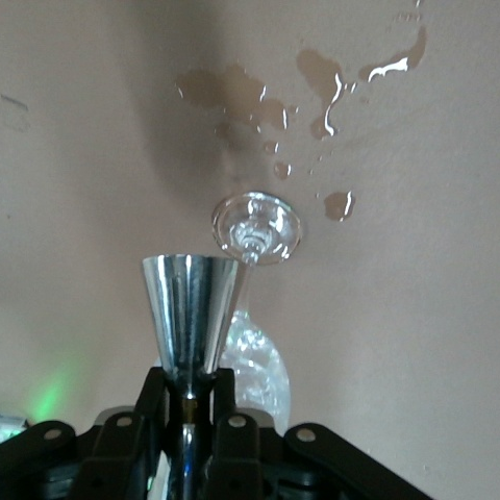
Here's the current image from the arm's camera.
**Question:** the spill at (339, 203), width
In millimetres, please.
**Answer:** 19

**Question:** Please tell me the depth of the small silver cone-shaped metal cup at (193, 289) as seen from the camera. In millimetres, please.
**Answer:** 139

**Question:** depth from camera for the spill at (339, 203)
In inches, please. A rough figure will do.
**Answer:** 11

